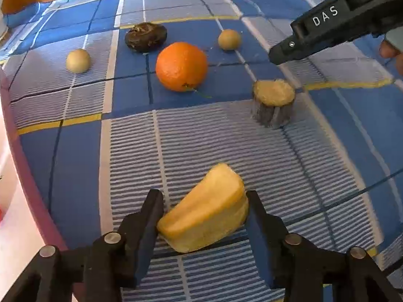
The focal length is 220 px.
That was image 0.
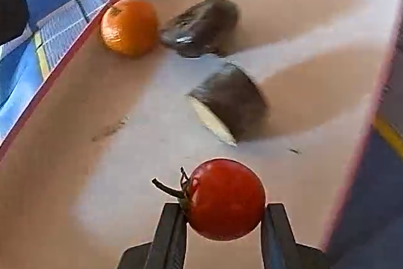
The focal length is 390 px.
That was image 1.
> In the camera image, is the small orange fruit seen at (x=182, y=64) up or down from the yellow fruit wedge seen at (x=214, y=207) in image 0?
Up
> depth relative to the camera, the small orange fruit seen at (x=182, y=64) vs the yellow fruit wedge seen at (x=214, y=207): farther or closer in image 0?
Farther
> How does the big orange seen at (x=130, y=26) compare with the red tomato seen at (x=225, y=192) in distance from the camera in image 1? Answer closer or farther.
Farther
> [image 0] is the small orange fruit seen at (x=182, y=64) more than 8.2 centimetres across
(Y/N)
N
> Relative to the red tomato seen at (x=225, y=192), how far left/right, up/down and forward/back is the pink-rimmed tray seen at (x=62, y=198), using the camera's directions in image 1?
Left by 9.6 centimetres, down by 2.8 centimetres and forward by 10.2 centimetres
